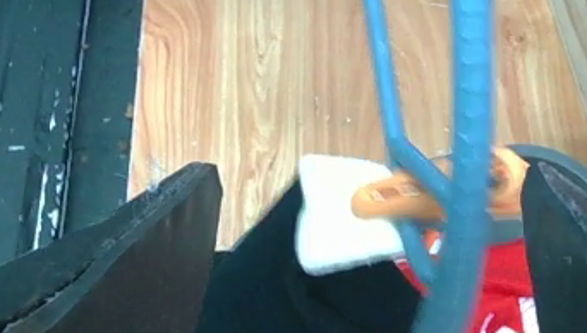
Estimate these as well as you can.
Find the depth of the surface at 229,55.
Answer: 20.2 inches, roughly.
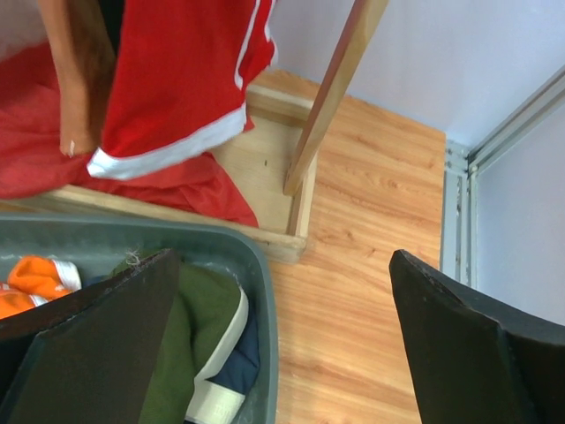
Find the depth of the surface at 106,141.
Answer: 8.3 inches, roughly.
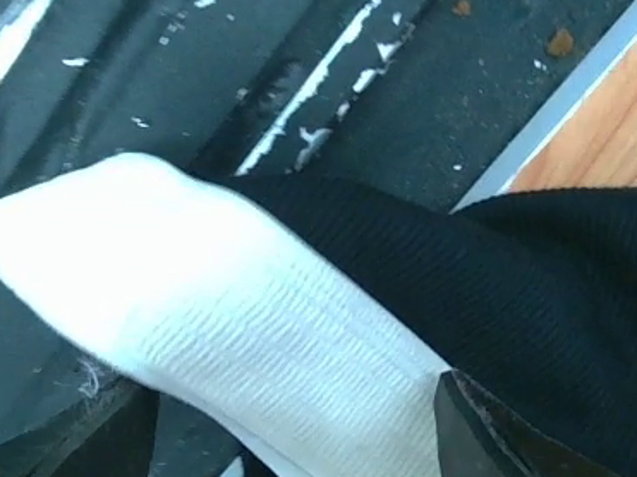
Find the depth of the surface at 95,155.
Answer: 6.4 inches, roughly.
